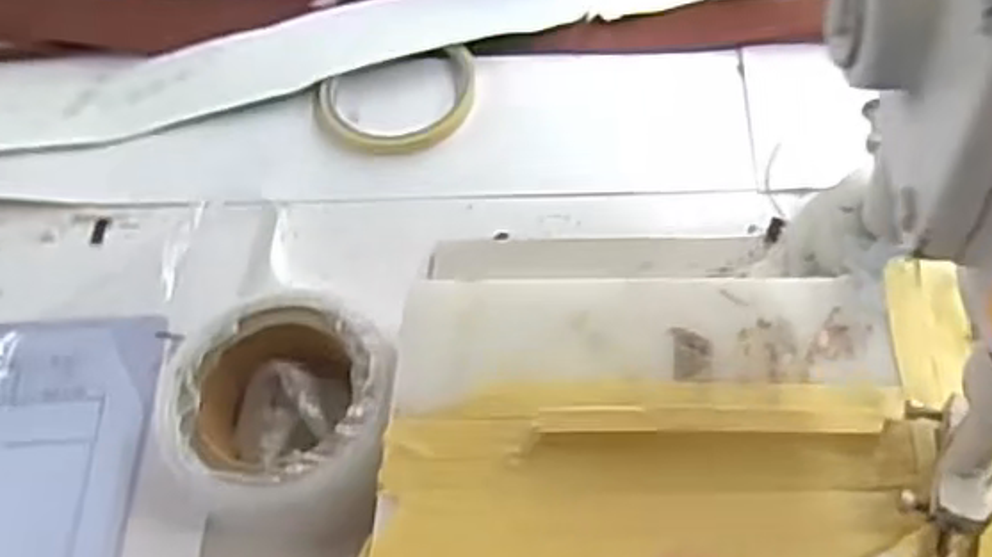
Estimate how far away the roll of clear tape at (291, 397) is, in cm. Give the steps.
Edge pixels: (275, 291), (275, 533)
Actual span ≈ 10.9 cm
Span in the image = 533 - 291 = 242 px
Focal length ≈ 1050 px
Distance = focal length · actual span / span in the image = 1050 · 10.9 / 242 = 47.3 cm
